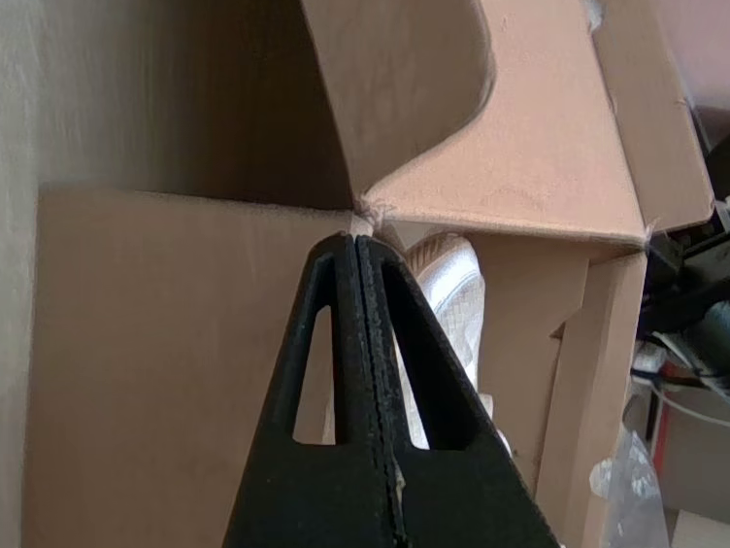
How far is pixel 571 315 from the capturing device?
0.363 meters

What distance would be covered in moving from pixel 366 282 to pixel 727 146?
1.028 m

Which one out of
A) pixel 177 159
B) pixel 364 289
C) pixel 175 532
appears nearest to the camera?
pixel 364 289

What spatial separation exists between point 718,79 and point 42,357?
0.947 m

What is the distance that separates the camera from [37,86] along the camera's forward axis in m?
0.224

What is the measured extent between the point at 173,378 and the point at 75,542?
7.6 cm

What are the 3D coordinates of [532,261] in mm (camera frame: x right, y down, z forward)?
(92, -7, 362)

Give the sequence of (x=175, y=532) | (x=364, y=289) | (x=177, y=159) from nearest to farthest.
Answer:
(x=364, y=289) → (x=175, y=532) → (x=177, y=159)

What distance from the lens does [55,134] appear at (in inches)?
9.12

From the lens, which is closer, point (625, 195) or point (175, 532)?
point (175, 532)

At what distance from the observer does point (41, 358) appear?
221 mm

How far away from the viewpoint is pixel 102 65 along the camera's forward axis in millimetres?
247

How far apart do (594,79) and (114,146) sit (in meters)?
0.256

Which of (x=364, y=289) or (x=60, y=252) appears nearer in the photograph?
(x=364, y=289)

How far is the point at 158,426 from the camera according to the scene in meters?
0.194

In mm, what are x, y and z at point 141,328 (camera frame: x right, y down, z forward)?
(-74, 18, 200)

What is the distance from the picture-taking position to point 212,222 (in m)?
0.183

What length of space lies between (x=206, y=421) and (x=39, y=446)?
8.3cm

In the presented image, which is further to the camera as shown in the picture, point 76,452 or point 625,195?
point 625,195

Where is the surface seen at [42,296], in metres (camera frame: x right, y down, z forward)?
(-0.121, 0.008, 0.223)

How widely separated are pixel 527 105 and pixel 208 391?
179mm

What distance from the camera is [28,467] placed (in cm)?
22.2

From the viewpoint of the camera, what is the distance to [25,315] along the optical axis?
22.5 cm
